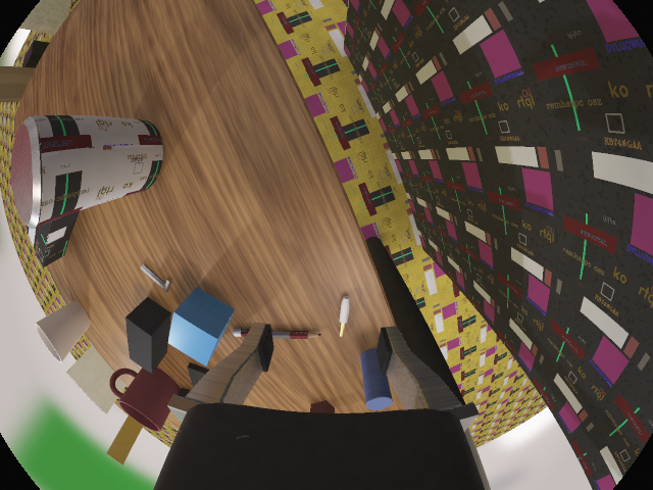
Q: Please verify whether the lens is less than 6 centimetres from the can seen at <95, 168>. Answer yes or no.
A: No.
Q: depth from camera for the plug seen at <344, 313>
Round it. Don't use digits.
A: Twenty centimetres.
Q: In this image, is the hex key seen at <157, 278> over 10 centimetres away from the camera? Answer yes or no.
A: Yes.
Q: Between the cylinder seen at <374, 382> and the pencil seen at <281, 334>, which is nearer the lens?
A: The cylinder.
